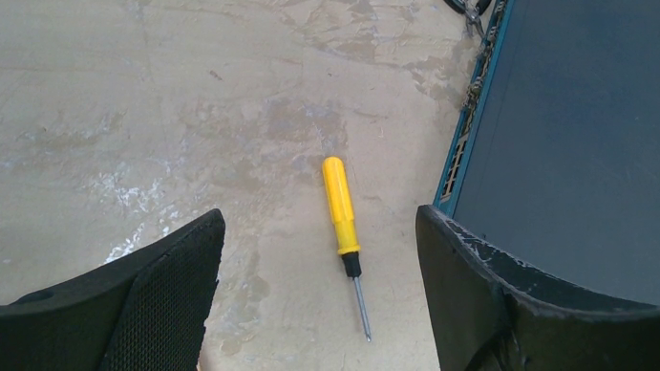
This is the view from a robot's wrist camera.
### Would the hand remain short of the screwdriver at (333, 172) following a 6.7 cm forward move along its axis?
yes

